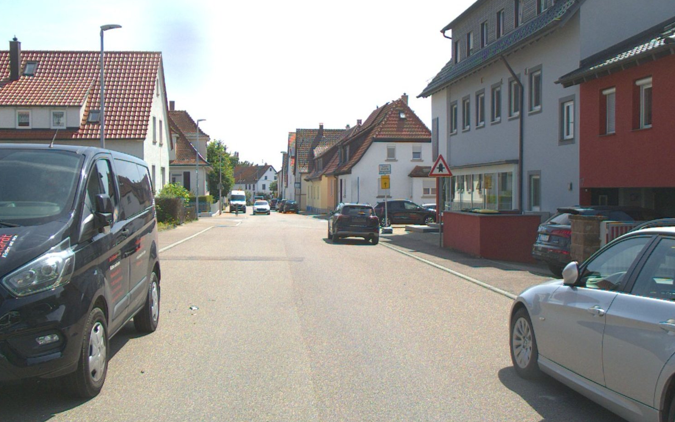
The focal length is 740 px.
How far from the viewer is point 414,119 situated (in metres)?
60.8

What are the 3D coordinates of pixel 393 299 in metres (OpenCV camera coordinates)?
(0.92, 1.37, 12.08)

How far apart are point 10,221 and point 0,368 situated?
3.61 feet

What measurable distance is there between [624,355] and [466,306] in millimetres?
6607

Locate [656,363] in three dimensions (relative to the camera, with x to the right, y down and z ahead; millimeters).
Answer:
(1927, 876, 4534)

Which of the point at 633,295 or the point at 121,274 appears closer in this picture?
the point at 633,295

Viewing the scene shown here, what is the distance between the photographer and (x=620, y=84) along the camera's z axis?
19082mm

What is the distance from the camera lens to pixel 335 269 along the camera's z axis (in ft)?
57.4

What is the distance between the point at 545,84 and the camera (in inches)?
935

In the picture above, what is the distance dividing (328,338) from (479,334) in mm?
1934

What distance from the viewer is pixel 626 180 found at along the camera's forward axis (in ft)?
61.7

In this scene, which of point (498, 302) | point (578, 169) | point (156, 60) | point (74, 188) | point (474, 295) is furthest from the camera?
point (156, 60)

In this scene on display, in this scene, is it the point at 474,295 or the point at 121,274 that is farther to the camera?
the point at 474,295

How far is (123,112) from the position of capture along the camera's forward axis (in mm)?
40069

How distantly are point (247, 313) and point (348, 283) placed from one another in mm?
4371

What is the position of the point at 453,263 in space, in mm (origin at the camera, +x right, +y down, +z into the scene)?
(3017, 1306, 19404)

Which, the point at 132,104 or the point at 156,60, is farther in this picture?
the point at 156,60

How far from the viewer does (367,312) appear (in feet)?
34.4

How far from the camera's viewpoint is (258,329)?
29.1 ft

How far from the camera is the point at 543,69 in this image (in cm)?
2392

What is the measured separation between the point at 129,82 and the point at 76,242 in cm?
3818

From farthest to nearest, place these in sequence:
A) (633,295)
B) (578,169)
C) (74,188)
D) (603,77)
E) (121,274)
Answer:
(578,169) > (603,77) > (121,274) > (74,188) > (633,295)

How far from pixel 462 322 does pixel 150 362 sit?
4.45 metres
